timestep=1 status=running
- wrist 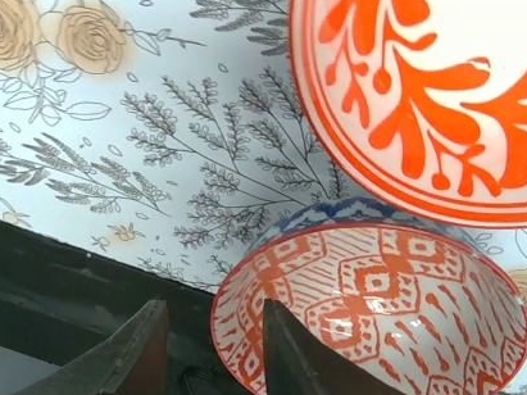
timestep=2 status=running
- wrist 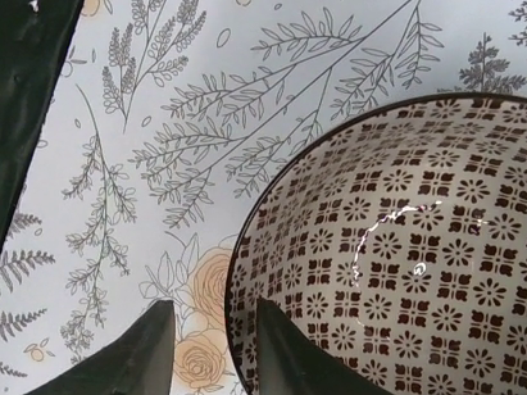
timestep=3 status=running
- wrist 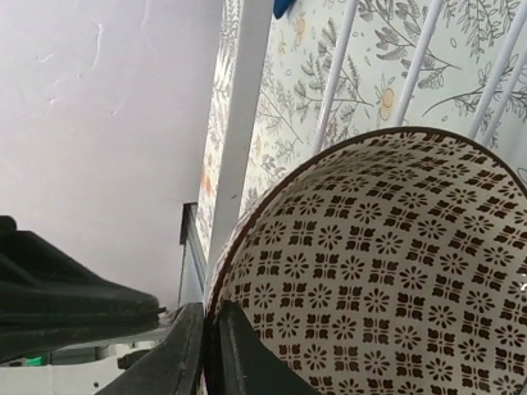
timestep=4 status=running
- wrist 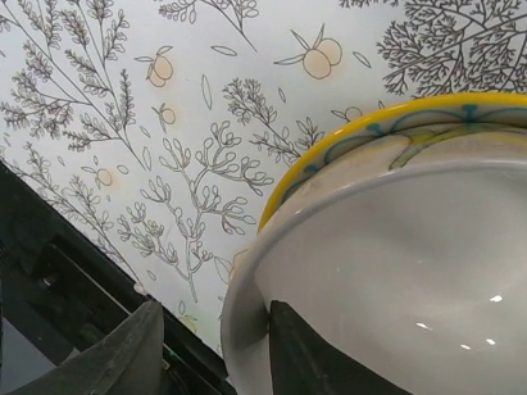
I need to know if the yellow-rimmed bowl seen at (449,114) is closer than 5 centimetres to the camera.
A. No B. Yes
A.
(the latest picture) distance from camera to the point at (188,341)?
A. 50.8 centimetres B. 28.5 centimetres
B.
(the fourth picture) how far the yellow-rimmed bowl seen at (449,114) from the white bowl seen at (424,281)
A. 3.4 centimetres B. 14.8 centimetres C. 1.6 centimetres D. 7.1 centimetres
D.
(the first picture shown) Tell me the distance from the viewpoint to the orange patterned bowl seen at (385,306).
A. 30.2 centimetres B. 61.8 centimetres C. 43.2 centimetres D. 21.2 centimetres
D.
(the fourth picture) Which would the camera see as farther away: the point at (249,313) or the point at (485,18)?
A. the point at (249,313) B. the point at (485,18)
B.
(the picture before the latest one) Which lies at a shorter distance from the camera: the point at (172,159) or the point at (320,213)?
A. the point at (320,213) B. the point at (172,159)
A.
